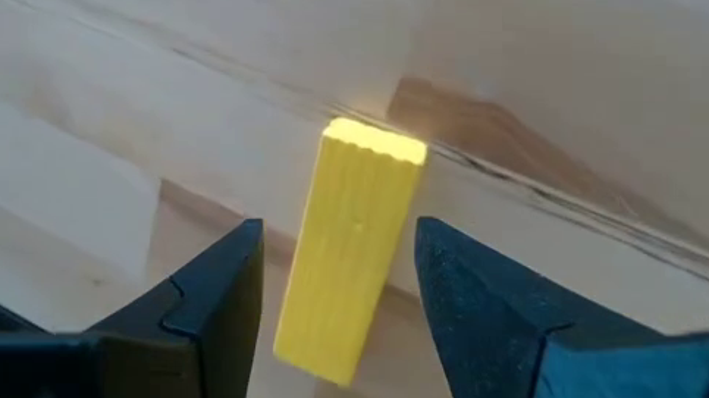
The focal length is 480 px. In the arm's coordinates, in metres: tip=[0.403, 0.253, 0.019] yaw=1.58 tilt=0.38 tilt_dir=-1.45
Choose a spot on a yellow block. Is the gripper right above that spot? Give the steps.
Yellow block: pixel (370, 160)
Where the gripper would land: (352, 224)
Gap right in the picture ≈ 0.003 m
Gap up in the picture ≈ 0.017 m
Picture right, in the arm's axes = (cos(yaw), sin(yaw)) = (cos(1.58), sin(1.58)) = (-0.009, 1.000)
Picture up, in the arm's axes = (-sin(yaw), cos(yaw)) = (-1.000, -0.009)
Move = gap right · picture right + gap up · picture up = 0.003 · (-0.009, 1.000) + 0.017 · (-1.000, -0.009) = (-0.017, 0.003) m
Goal = tip + move = (0.403, 0.253) + (-0.017, 0.003) = (0.386, 0.256) m
Length of the move = √((-0.017)² + 0.003²) = 0.017 m
Lined up (within 0.02 m)? 0.017 < 0.02, so yes
